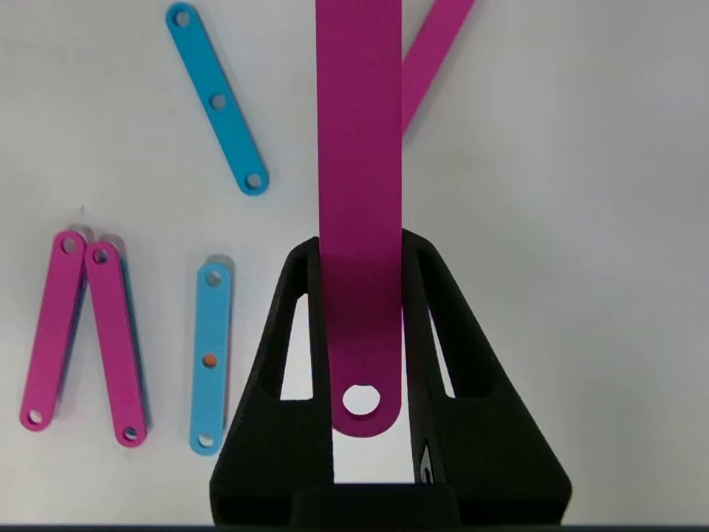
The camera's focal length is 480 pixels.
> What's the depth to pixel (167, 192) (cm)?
Around 28.7cm.
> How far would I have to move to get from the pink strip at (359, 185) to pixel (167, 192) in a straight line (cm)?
Around 20.6cm.
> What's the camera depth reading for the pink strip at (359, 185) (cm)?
Around 11.8cm.
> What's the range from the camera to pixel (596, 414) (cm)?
Around 30.2cm.
